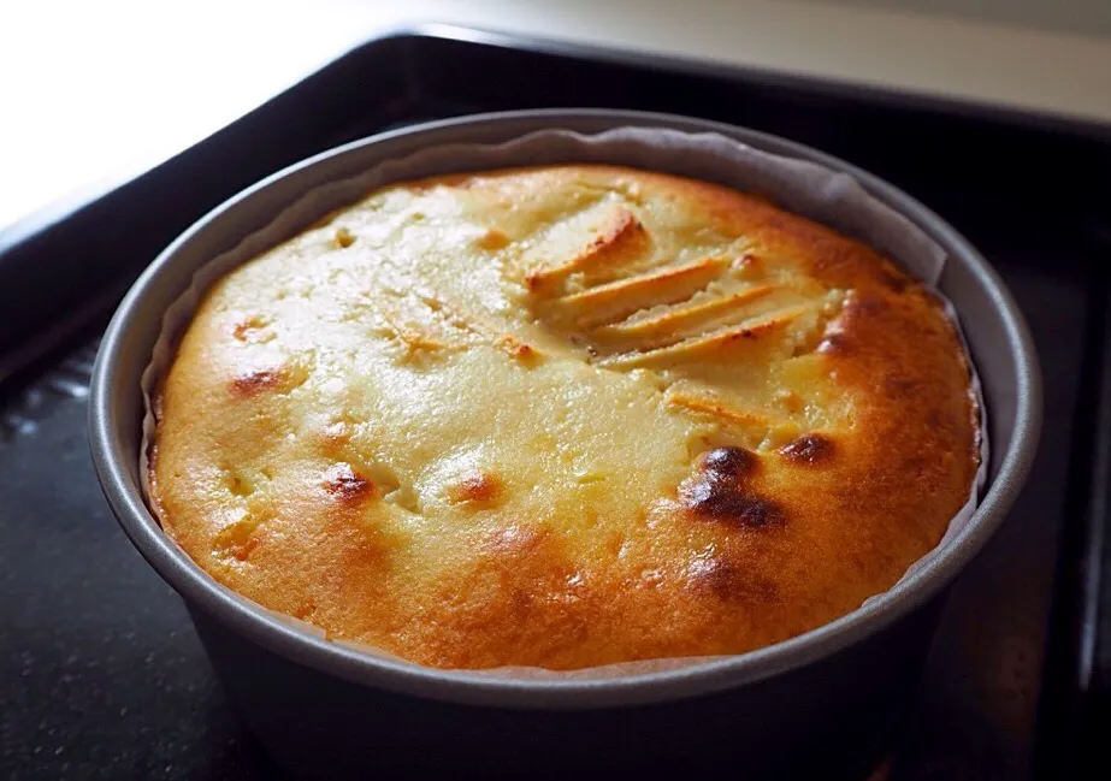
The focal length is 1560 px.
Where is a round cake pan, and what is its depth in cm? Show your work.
Location: (559, 716)
Opposite edges: (125, 528), (941, 593)
Size in pixels = sqrt((941 - 125)^2 + (593 - 528)^2) = 819 px
Actual size: about 14.1 cm
Distance = focal length * actual size / size in pixels = 1560 * 14.1 / 819 = 26.9 cm
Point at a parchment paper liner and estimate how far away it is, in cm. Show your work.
Location: (633, 152)
Opposite edges: (170, 308), (940, 248)
Size in pixels = sqrt((940 - 170)^2 + (308 - 248)^2) = 772 px
Actual size: about 18.7 cm
Distance = focal length * actual size / size in pixels = 1560 * 18.7 / 772 = 37.8 cm
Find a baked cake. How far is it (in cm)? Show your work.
Location: (563, 424)
Opposite edges: (160, 430), (973, 418)
Size in pixels = sqrt((973 - 160)^2 + (430 - 418)^2) = 813 px
Actual size: about 16.1 cm
Distance = focal length * actual size / size in pixels = 1560 * 16.1 / 813 = 30.9 cm
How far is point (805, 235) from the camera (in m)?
0.364
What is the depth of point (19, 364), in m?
0.387
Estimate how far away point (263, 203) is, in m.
0.364
